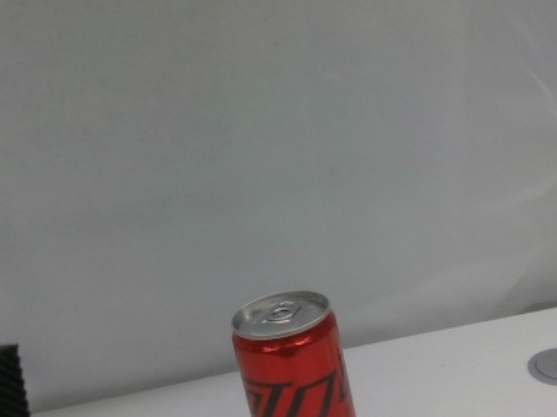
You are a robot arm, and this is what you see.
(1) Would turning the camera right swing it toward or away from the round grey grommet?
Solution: toward
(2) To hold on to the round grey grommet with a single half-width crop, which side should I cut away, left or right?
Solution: left
